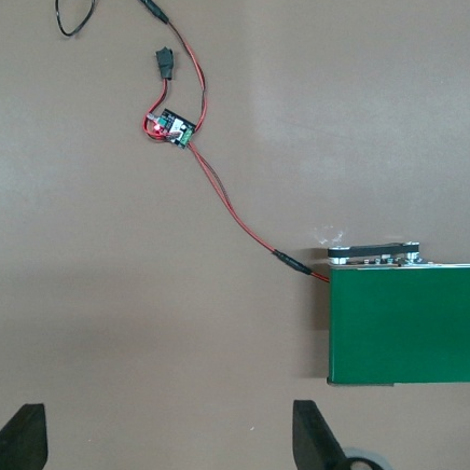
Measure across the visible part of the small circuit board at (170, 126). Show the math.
Physical size ~ 4.9 cm
Endpoints: (158, 119), (190, 137)
Size in pixels = sqrt((190 - 158)**2 + (137 - 119)**2) = 37 px
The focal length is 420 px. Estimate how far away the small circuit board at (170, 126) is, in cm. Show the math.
Depth = focal length * physical size / size in pixels = 420 * 4.9 / 37 = 55.6 cm
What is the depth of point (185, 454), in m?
0.633
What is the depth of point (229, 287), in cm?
59.5
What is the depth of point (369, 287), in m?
0.515
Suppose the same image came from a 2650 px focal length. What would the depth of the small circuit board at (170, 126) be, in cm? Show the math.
Depth = focal length * physical size / size in pixels = 2650 * 4.9 / 37 = 350.9 cm
